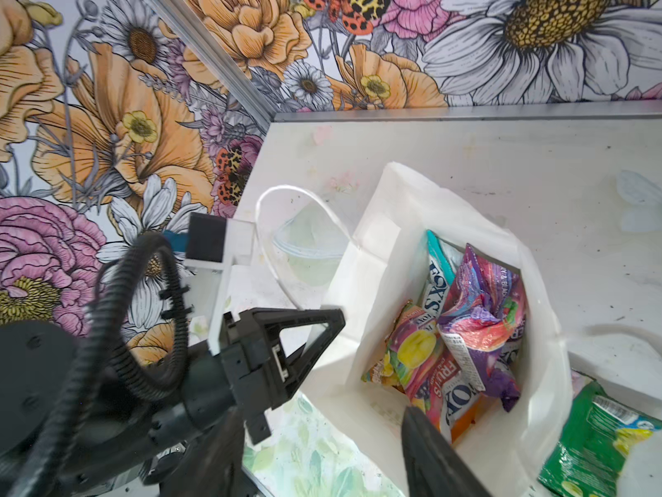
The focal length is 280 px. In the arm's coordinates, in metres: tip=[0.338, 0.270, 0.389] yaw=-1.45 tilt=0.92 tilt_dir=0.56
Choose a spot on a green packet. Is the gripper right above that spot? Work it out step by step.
Green packet: pixel (604, 427)
Going straight down, the gripper lands at: (432, 384)
Error right in the image ≈ 0.158 m
Error up in the image ≈ -0.042 m
Image right, in the arm's axes = (cos(yaw), sin(yaw)) = (cos(-1.45), sin(-1.45)) = (0.121, -0.993)
Image up, in the arm's axes = (-sin(yaw), cos(yaw)) = (0.993, 0.121)
Move = error right × image right + error up × image up = 0.158 × (0.121, -0.993) + (-0.042) × (0.993, 0.121) = (-0.023, -0.162) m
New position = tip + move = (0.338, 0.270) + (-0.023, -0.162) = (0.315, 0.108) m
Length of the move = √((-0.023)² + (-0.162)²) = 0.164 m
Lined up (within 0.02 m)? 0.164 ≥ 0.02, so no
